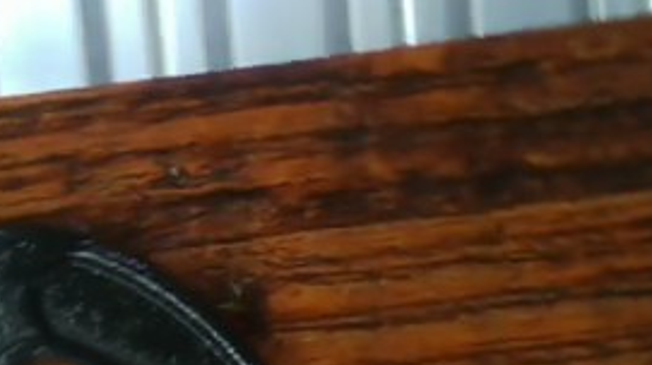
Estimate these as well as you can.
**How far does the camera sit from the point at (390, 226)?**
360 millimeters

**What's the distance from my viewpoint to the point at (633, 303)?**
368 millimeters

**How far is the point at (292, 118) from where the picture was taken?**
356 millimeters

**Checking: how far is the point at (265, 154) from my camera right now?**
355 millimeters

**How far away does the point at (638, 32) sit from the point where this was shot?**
368 millimeters

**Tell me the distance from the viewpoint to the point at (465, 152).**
362 millimeters

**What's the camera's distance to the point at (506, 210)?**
363 millimeters

